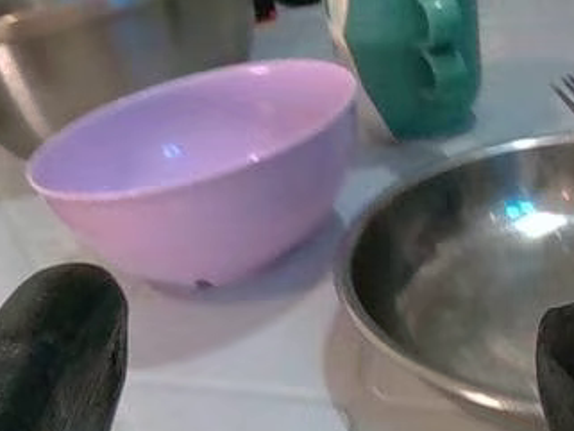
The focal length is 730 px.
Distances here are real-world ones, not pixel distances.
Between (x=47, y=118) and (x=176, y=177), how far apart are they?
0.540 ft

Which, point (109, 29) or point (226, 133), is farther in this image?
point (109, 29)

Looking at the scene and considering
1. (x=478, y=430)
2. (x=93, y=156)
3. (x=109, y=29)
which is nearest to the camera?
(x=478, y=430)

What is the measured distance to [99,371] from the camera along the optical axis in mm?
86

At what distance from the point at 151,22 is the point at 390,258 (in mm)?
263

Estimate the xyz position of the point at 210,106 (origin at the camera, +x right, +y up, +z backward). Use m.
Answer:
(-0.038, 0.054, -0.370)

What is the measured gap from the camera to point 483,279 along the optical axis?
26.1 cm

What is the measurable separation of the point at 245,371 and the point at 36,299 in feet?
0.565

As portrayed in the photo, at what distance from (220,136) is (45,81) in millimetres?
156

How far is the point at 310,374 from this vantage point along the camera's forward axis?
0.242 meters

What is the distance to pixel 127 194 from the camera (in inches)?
9.97

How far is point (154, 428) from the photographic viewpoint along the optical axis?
0.778 feet

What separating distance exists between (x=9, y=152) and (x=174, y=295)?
283mm

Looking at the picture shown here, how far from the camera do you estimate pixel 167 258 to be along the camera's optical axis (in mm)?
279

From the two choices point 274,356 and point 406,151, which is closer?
point 274,356

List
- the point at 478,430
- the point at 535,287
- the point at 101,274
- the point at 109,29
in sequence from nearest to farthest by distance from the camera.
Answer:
the point at 101,274, the point at 478,430, the point at 535,287, the point at 109,29

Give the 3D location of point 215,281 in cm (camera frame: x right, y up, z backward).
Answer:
(-2.9, -2.7, -29.2)

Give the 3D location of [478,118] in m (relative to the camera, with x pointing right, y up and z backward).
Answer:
(0.106, 0.053, -0.408)

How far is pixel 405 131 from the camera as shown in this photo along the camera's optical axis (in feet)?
1.251

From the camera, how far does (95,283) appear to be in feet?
0.311

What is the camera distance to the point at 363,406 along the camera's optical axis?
8.81 inches

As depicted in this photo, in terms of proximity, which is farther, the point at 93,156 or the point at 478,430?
the point at 93,156

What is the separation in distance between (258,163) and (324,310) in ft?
0.201
